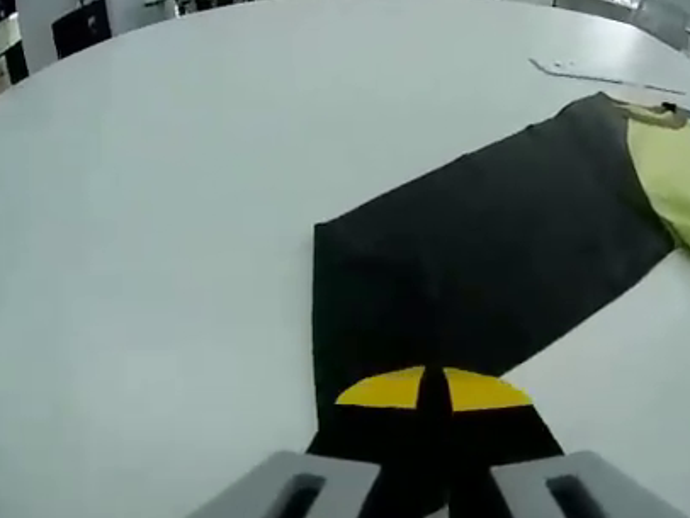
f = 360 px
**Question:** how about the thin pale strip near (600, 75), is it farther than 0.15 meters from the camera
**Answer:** yes

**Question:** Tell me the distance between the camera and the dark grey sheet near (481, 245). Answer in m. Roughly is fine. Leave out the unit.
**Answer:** 0.17

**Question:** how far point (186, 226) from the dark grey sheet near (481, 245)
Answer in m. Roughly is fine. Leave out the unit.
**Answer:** 0.17

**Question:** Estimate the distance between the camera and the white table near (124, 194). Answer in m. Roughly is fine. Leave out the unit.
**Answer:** 0.23

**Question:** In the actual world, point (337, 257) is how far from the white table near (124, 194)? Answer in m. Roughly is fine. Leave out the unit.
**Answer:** 0.18

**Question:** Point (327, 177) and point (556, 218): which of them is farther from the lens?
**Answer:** point (327, 177)

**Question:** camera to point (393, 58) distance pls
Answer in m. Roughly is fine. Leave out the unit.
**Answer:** 0.35

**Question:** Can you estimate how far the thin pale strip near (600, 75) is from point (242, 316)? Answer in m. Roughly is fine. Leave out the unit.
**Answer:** 0.49

